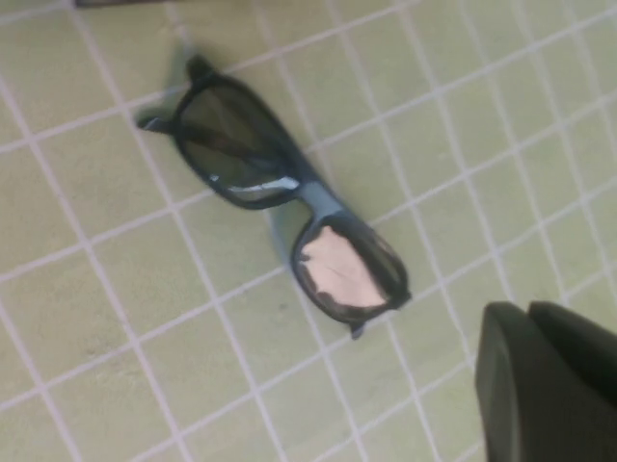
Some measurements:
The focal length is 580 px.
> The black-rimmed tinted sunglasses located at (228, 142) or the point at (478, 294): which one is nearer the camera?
The black-rimmed tinted sunglasses located at (228, 142)
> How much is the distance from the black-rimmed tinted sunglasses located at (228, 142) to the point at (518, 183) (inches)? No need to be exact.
~7 in
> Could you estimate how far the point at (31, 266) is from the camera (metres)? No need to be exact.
~0.23 m
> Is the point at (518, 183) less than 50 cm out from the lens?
Yes
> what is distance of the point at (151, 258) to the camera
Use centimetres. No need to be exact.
~26 cm
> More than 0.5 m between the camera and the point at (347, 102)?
No
